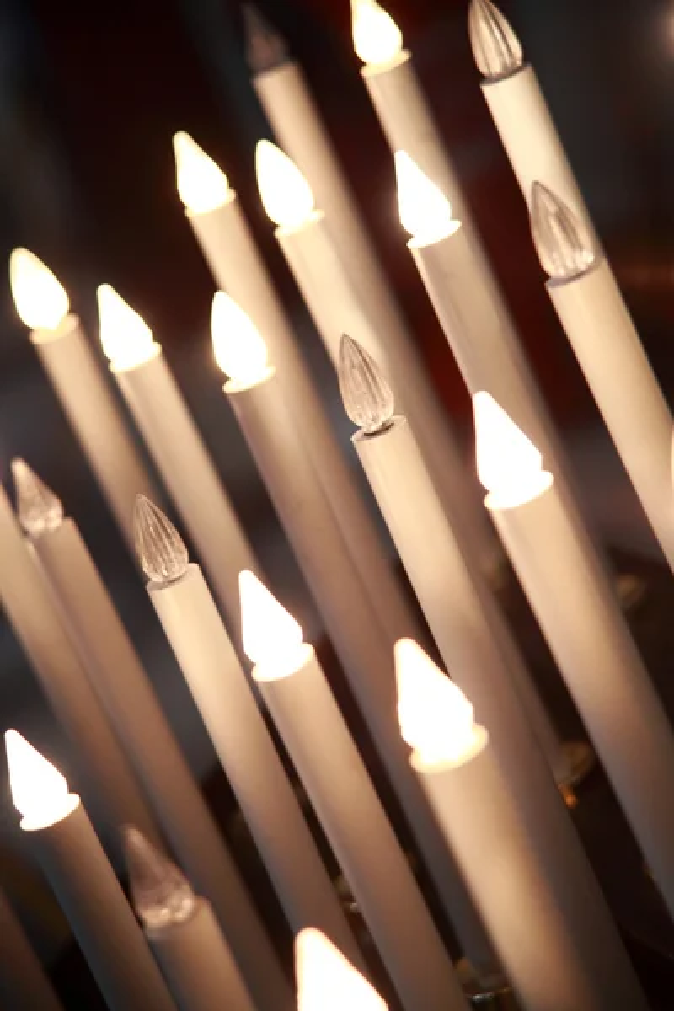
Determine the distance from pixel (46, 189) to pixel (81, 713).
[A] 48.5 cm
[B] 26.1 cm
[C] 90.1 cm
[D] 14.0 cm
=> [B]
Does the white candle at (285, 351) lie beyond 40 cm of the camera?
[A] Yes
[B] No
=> [A]
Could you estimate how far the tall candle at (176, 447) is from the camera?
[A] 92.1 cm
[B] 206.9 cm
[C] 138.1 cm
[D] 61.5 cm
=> [A]
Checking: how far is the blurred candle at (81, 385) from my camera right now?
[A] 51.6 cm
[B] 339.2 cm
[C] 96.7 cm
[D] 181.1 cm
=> [C]
